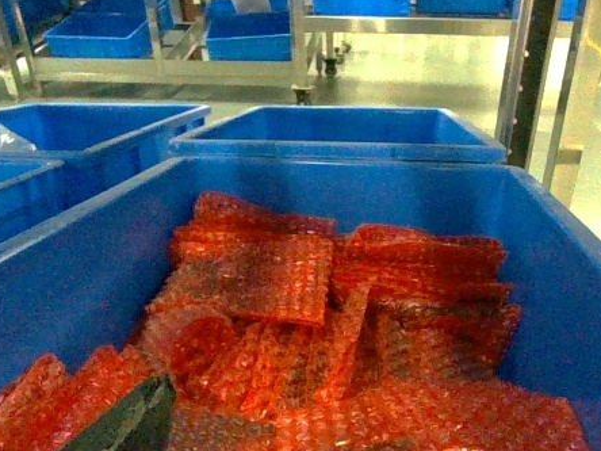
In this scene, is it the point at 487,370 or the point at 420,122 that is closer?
the point at 487,370

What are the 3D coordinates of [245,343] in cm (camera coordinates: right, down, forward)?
(-3.6, 7.8, 35.6)

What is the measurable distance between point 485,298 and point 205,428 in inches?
10.53

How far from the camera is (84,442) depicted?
78mm

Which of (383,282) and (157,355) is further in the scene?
(383,282)

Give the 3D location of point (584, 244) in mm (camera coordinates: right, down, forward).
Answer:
(169, 11, 312)

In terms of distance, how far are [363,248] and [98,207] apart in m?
0.208

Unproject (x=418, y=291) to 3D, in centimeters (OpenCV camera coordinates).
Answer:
(9.7, 5.5, 43.8)

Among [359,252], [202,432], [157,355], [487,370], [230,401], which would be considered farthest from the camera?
[359,252]

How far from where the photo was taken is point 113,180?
2.160ft

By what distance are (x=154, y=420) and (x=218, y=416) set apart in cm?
20.6

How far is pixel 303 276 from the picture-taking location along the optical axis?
0.433 meters

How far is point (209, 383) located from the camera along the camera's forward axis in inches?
12.45

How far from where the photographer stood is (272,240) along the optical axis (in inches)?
19.58

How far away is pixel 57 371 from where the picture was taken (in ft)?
0.999

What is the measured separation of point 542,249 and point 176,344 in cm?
26.0

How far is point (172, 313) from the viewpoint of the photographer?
399mm

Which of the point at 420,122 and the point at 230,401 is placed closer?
the point at 230,401

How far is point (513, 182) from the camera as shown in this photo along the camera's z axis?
48.6cm

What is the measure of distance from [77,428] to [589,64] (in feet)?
2.472

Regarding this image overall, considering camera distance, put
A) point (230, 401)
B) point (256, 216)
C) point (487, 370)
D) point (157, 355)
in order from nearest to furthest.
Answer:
point (230, 401)
point (157, 355)
point (487, 370)
point (256, 216)

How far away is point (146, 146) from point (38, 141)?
1.283 feet

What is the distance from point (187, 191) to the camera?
55.4 centimetres
